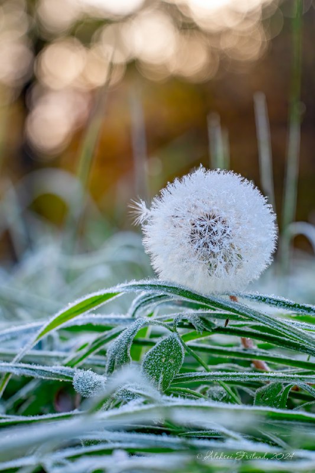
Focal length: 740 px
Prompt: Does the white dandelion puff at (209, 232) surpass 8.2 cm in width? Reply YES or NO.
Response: NO

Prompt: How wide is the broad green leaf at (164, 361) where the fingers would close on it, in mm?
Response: 10 mm

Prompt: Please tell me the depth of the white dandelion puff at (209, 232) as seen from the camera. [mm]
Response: 207 mm

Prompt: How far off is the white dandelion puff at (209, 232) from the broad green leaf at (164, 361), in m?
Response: 0.04 m

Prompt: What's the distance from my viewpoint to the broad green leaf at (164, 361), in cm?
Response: 20 cm

